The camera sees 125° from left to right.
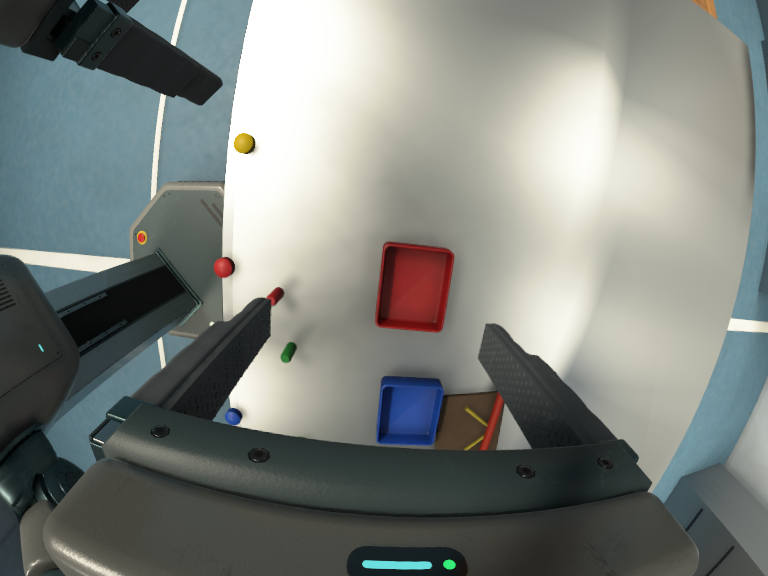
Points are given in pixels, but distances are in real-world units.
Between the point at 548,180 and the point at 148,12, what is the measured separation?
179.5cm

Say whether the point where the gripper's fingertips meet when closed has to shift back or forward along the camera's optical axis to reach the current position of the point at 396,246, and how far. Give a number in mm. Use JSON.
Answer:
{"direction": "forward", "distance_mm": 223}

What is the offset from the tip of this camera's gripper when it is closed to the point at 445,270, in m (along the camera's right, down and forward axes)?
(0.085, -0.048, 0.256)

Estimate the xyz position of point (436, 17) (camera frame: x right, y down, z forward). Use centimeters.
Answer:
(7.1, -36.8, 37.7)

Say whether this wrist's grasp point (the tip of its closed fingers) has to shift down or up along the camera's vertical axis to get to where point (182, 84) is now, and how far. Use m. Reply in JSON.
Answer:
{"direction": "up", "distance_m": 0.146}

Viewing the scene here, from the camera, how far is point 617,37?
37.6cm

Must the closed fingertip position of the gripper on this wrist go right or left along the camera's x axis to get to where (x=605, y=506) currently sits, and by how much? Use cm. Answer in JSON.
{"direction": "right", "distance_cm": 5.1}

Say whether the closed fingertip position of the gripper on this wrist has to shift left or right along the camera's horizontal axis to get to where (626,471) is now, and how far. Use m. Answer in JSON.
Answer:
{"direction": "right", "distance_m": 0.064}

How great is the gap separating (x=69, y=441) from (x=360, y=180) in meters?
2.723

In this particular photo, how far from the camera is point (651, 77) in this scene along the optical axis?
39.1 centimetres

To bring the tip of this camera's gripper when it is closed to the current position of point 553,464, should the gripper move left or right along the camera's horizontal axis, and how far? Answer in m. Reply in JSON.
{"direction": "right", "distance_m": 0.044}

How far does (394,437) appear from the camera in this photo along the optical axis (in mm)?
522

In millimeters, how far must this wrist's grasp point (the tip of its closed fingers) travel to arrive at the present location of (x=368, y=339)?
290

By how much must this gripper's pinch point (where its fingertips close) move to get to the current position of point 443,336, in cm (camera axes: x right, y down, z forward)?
(8.8, 4.4, 28.7)

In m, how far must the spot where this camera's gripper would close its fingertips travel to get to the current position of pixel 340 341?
0.296

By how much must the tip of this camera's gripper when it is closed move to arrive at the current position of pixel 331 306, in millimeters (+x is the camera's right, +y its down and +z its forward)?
(-68, 0, 272)

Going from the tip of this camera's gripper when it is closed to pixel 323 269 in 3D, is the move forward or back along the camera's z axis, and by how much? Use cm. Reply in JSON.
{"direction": "forward", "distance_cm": 25.8}

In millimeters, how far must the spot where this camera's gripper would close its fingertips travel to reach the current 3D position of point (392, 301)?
268

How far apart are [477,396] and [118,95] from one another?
1.784m

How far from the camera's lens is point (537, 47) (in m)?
0.388
